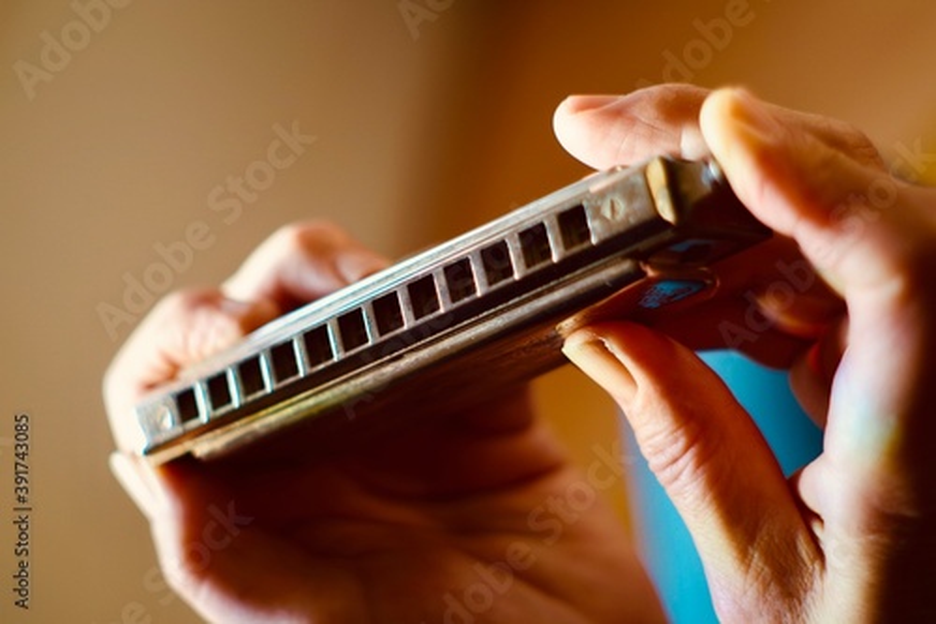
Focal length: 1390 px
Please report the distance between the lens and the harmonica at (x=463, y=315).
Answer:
About 25.3 centimetres.
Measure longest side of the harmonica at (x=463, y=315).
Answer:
About 12.0 centimetres.
